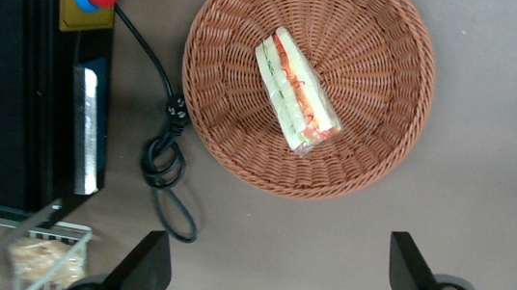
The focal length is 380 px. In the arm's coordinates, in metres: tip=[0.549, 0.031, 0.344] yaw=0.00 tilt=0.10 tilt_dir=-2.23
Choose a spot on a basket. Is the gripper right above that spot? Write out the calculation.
Basket: pixel (386, 26)
Where the gripper would land: (310, 116)
Offset right in the image ≈ 0.086 m
Offset up in the image ≈ 0.087 m
Image right, in the arm's axes = (cos(yaw), sin(yaw)) = (cos(0.00), sin(0.00)) = (1.000, 0.000)
Image up, in the arm's axes = (-sin(yaw), cos(yaw)) = (0.000, 1.000)
Move = offset right × image right + offset up × image up = 0.086 × (1.000, 0.000) + 0.087 × (0.000, 1.000) = (0.086, 0.087) m
Goal = tip + move = (0.549, 0.031) + (0.086, 0.087) = (0.635, 0.118) m
Distance to move = √(0.086² + 0.087²) = 0.122 m
Lined up (within 0.02 m)? 0.122 ≥ 0.02, so no
